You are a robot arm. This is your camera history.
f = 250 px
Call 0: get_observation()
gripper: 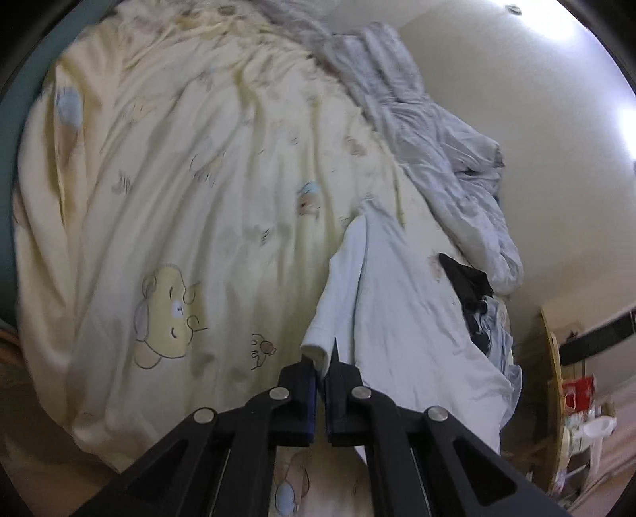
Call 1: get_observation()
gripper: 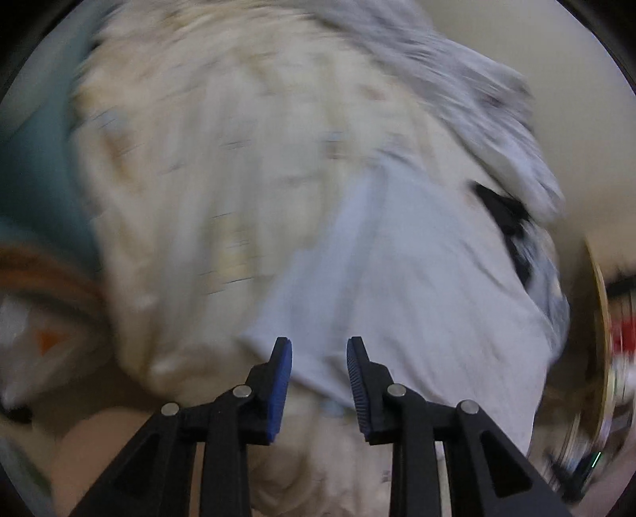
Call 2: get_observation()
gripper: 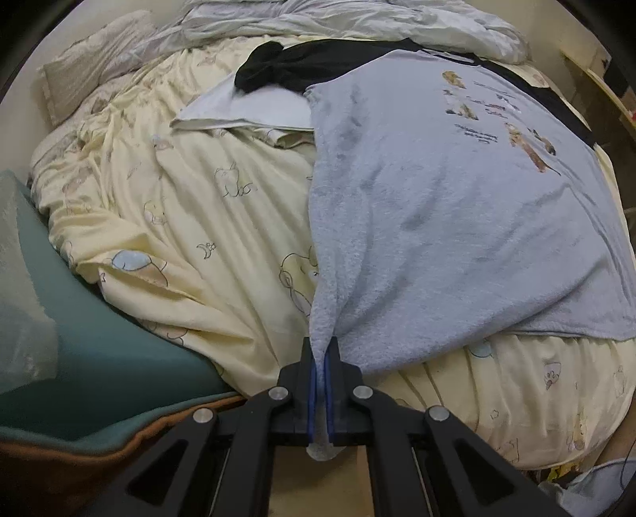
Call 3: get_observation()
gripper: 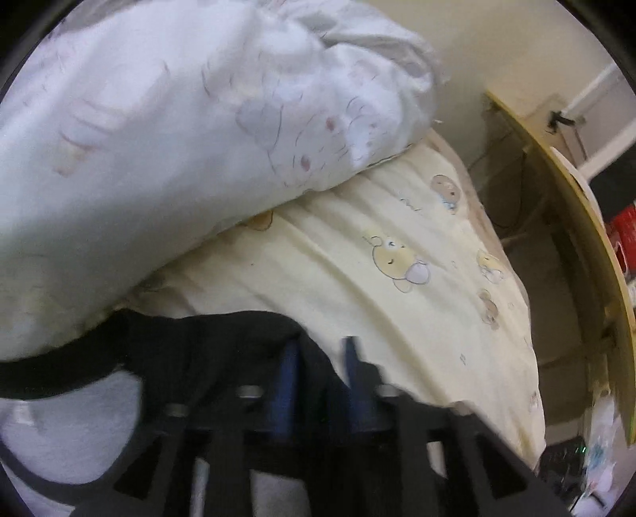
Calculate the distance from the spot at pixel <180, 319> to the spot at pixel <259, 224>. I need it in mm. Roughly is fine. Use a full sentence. Measured in 3D, the distance from the spot at pixel <180, 319> to the spot at pixel <259, 224> is 70mm.
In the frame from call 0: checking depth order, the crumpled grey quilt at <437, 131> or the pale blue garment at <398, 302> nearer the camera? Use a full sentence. The nearer to the camera, of the crumpled grey quilt at <437, 131> and the pale blue garment at <398, 302>, is the pale blue garment.
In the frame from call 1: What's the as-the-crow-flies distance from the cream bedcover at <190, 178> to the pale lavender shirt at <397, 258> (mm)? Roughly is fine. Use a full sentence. The distance of the cream bedcover at <190, 178> from the pale lavender shirt at <397, 258> is about 215mm.
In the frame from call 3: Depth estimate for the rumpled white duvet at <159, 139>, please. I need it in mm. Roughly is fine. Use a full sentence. Seen from the camera, the rumpled white duvet at <159, 139> lies at a depth of 57mm.
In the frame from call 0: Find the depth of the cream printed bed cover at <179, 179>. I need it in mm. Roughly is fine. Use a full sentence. The cream printed bed cover at <179, 179> is at a depth of 150mm.
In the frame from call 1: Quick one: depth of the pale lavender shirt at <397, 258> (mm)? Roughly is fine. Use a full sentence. Looking through the camera, the pale lavender shirt at <397, 258> is about 252mm away.
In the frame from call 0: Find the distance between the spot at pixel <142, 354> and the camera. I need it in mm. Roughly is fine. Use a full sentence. The depth of the spot at pixel <142, 354> is 103mm.
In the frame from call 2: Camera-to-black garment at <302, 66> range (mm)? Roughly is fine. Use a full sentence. The black garment at <302, 66> is at a depth of 332mm.
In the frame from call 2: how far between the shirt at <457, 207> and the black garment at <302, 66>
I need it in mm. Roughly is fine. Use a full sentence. Going straight from the shirt at <457, 207> to the black garment at <302, 66> covers 379mm.
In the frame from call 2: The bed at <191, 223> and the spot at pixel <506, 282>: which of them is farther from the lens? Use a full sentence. Out of the bed at <191, 223> and the spot at pixel <506, 282>, the one further from the camera is the bed at <191, 223>.
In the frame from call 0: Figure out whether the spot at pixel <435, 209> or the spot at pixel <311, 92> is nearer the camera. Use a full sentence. Between the spot at pixel <311, 92> and the spot at pixel <435, 209>, the one that comes first in depth is the spot at pixel <311, 92>.
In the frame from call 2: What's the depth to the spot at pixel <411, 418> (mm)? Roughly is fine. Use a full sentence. The spot at pixel <411, 418> sits 66mm from the camera.
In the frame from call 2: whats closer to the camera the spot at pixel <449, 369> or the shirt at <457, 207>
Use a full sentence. From the camera's viewpoint, the closer of the spot at pixel <449, 369> and the shirt at <457, 207> is the spot at pixel <449, 369>.
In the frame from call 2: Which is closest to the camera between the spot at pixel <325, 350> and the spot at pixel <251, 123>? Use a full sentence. Out of the spot at pixel <325, 350> and the spot at pixel <251, 123>, closest to the camera is the spot at pixel <325, 350>.
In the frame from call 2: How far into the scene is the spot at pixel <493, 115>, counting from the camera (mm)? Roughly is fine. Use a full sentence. The camera is separated from the spot at pixel <493, 115> by 291mm.
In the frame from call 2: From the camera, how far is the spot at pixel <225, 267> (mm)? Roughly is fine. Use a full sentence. The spot at pixel <225, 267> lies at roughly 200mm from the camera.
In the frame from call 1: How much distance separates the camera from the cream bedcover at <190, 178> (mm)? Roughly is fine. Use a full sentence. The cream bedcover at <190, 178> sits 174mm from the camera.
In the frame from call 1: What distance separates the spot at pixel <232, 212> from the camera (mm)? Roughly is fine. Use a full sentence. The spot at pixel <232, 212> sits 185mm from the camera.
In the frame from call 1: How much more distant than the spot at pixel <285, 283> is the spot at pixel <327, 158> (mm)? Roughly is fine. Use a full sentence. Relative to the camera, the spot at pixel <327, 158> is deeper than the spot at pixel <285, 283> by 69mm.
